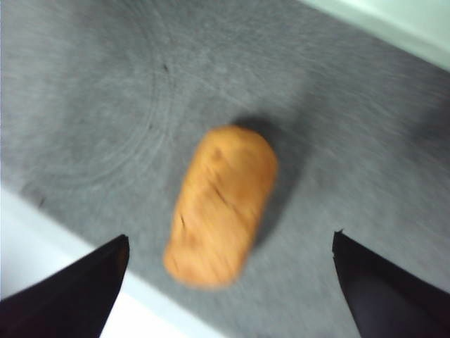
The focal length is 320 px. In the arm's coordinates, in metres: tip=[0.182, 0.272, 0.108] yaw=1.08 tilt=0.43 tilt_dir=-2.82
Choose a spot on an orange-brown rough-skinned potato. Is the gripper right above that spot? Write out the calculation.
Orange-brown rough-skinned potato: at (232, 172)
Going straight down, the gripper lands at: (256, 220)
Offset right in the picture ≈ -0.013 m
Offset up in the picture ≈ 0.024 m
Picture right, in the arm's axes = (cos(yaw), sin(yaw)) = (cos(1.08), sin(1.08)) = (0.471, 0.882)
Picture up, in the arm's axes = (-sin(yaw), cos(yaw)) = (-0.882, 0.471)
Move = offset right · picture right + offset up · picture up = -0.013 · (0.471, 0.882) + 0.024 · (-0.882, 0.471) = (-0.027, 0.000) m
Goal = tip + move = (0.182, 0.272) + (-0.027, 0.000) = (0.155, 0.272) m
Length of the move = √((-0.027)² + 0.000²) = 0.027 m
Lined up (within 0.02 m)? 0.027 ≥ 0.02, so no
